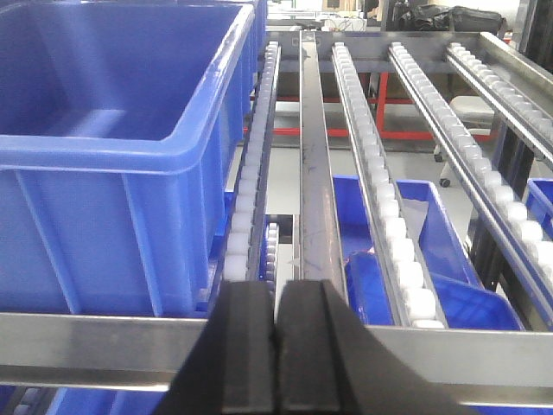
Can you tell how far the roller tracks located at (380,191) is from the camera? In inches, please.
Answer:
Approximately 20.7in.
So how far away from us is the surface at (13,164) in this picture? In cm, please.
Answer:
Approximately 25.8cm.
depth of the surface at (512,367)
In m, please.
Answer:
Approximately 0.341m.
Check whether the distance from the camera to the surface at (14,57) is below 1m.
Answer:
Yes.
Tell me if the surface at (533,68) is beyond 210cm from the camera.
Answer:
No.
